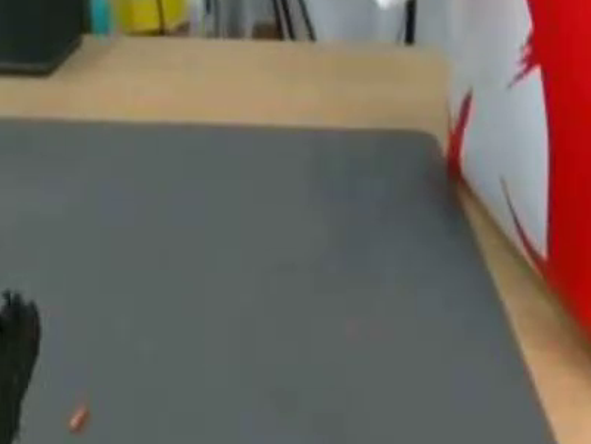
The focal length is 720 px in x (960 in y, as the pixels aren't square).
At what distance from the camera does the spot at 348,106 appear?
68.3 cm
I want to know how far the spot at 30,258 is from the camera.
42.7 cm
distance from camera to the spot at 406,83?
75.3 cm
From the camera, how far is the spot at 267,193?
51.5 cm
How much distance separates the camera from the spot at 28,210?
48.2 cm
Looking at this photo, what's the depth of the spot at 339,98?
69.9 cm
